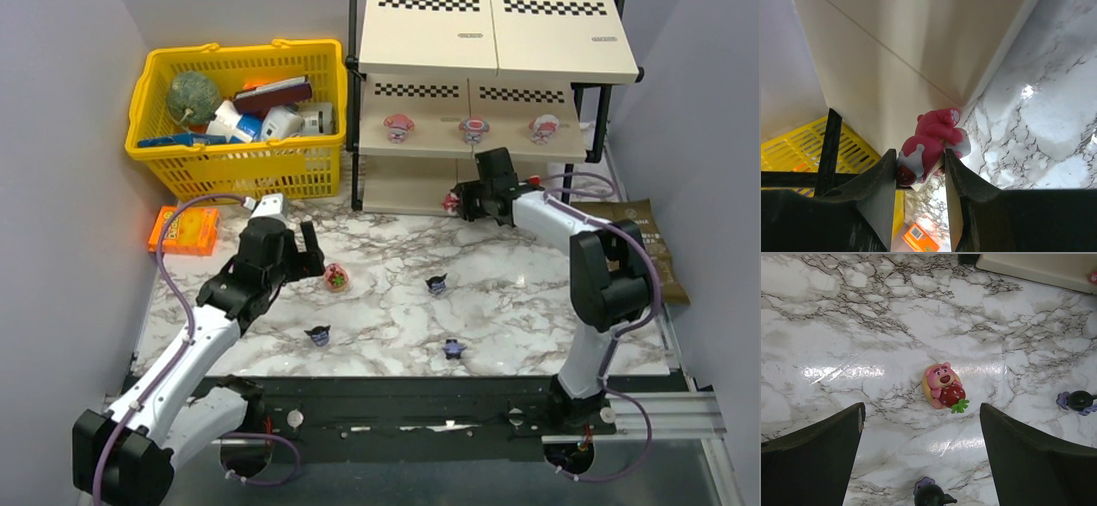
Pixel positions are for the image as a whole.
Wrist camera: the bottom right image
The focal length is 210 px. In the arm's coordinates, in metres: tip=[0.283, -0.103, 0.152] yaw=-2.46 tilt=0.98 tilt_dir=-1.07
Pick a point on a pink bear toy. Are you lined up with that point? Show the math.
Pink bear toy: pixel (945, 392)
Where the gripper would land if it went straight down: (900, 405)
Gap right in the picture ≈ 0.048 m
Gap up in the picture ≈ 0.015 m
Picture right, in the arm's axes = (cos(yaw), sin(yaw)) = (cos(-2.46), sin(-2.46)) = (-0.777, -0.630)
Picture up, in the arm's axes = (-sin(yaw), cos(yaw)) = (0.630, -0.777)
Move = gap right × picture right + gap up × picture up = 0.048 × (-0.777, -0.630) + 0.015 × (0.630, -0.777) = (-0.028, -0.042) m
New position = tip + move = (0.283, -0.103) + (-0.028, -0.042) = (0.255, -0.145) m
Length of the move = √((-0.028)² + (-0.042)²) = 0.050 m
Lined up (within 0.02 m)? 0.050 ≥ 0.02, so no
